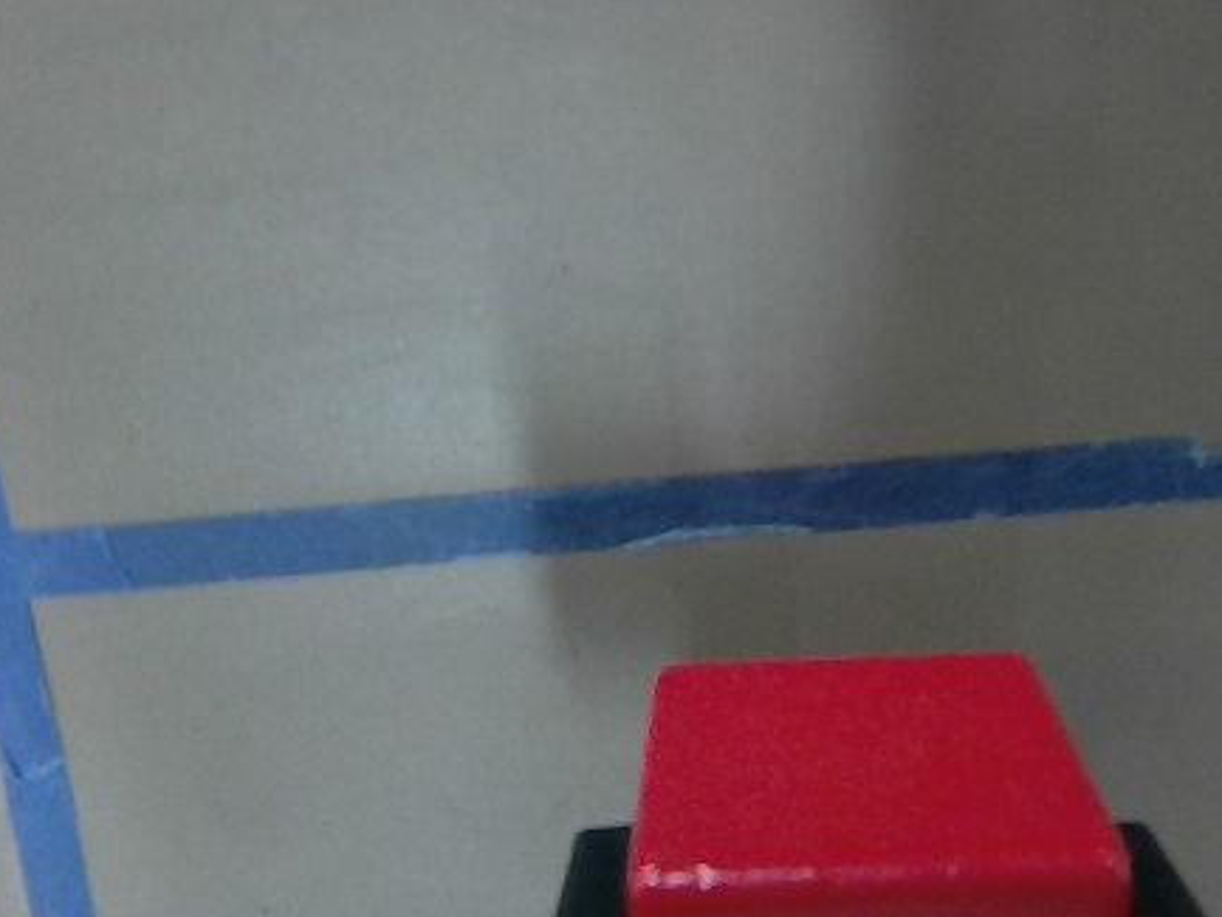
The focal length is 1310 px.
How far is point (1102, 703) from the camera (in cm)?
19.8
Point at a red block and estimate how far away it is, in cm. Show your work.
Position in the image: (879, 895)
Endpoints: (630, 877), (1127, 877)
Size in pixels = 1127 − 630 = 497 px
Actual size ≈ 4.9 cm
Depth = focal length × actual size / size in pixels = 1310 × 4.9 / 497 = 12.9 cm
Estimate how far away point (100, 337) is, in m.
0.183
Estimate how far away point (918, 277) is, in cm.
18.3
